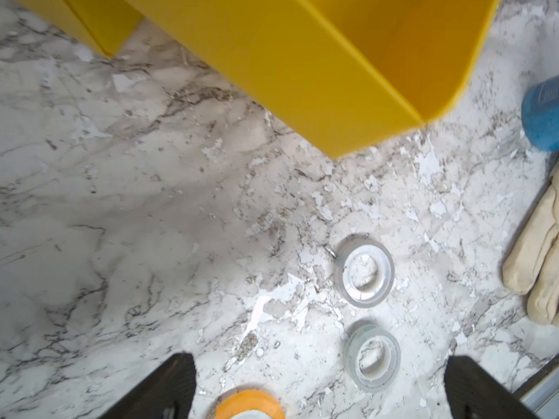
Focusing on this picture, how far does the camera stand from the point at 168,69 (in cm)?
18.1

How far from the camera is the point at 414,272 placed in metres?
0.21

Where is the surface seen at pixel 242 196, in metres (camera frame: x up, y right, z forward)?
(0.008, -0.023, 0.187)

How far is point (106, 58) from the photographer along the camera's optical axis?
17.6 centimetres

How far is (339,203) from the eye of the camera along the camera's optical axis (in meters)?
0.20

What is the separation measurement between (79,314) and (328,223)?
0.510 ft

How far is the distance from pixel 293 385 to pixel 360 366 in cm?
5.2

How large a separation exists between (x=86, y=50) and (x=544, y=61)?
0.39 m

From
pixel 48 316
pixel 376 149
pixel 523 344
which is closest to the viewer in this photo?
pixel 48 316

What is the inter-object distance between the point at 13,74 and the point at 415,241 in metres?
0.27

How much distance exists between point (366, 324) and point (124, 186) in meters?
0.18

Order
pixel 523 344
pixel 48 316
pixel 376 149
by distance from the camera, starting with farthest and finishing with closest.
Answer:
pixel 523 344 > pixel 376 149 > pixel 48 316

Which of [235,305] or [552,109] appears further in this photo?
[552,109]

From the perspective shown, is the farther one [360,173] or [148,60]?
[360,173]

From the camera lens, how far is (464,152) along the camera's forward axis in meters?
0.22

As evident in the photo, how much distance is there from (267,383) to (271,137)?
0.514ft

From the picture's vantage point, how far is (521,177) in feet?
0.76

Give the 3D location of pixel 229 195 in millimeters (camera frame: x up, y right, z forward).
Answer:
(8, -31, 186)

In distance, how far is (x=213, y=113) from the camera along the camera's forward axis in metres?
0.18

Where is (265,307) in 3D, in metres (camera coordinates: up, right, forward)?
(-0.062, -0.008, 0.187)

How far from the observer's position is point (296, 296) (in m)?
0.19

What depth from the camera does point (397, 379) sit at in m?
0.20
